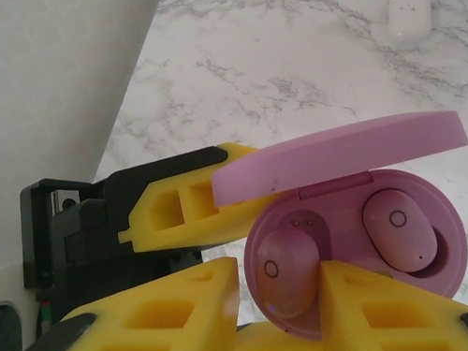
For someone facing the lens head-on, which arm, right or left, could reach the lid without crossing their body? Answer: Left.
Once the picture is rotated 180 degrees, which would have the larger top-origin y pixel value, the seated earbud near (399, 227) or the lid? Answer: The lid.
